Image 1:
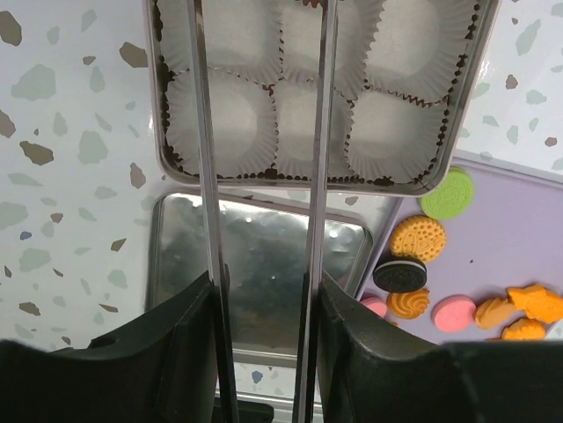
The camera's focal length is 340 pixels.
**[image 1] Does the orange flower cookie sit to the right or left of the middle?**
right

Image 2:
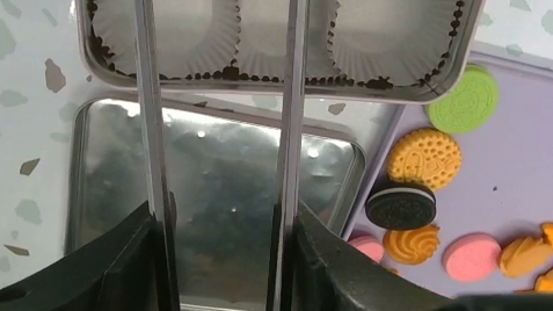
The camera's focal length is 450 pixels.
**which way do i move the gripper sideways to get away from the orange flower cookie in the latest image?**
left

